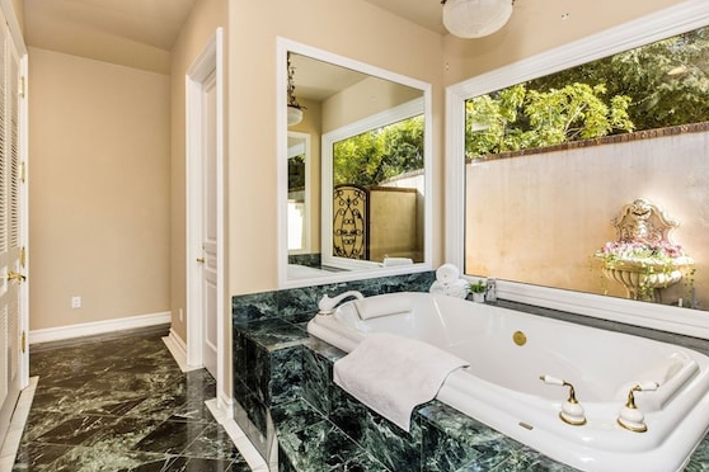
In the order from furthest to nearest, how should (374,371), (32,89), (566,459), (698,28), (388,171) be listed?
1. (32,89)
2. (388,171)
3. (698,28)
4. (374,371)
5. (566,459)

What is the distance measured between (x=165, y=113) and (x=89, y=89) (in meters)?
0.71

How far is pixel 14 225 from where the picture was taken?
7.92 ft

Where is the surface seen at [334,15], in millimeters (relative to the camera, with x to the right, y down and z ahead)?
(-132, -1494, 2497)

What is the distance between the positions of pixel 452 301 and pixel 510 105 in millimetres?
1537

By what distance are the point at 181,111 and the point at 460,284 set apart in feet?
8.84

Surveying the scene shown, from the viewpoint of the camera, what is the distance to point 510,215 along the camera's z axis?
288 cm

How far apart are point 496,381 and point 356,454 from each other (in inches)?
44.5

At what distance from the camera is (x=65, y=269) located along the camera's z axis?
378 cm

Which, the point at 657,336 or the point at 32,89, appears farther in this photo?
the point at 32,89

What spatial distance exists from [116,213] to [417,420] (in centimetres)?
397

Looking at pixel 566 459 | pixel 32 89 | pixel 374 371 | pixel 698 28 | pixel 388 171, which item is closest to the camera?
pixel 566 459

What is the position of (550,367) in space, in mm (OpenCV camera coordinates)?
(1041, 693, 2008)

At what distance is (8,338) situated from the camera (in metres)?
2.23

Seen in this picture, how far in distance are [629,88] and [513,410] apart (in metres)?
2.11

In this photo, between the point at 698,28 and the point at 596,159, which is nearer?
the point at 698,28

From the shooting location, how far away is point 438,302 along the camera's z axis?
2.64 m

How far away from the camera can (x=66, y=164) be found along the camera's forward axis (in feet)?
12.3

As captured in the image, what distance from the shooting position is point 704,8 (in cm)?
185

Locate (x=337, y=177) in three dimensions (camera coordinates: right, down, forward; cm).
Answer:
(-12, -42, 264)

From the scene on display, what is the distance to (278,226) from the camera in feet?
7.54

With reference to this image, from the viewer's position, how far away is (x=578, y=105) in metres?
2.46

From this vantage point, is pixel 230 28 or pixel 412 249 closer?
pixel 230 28
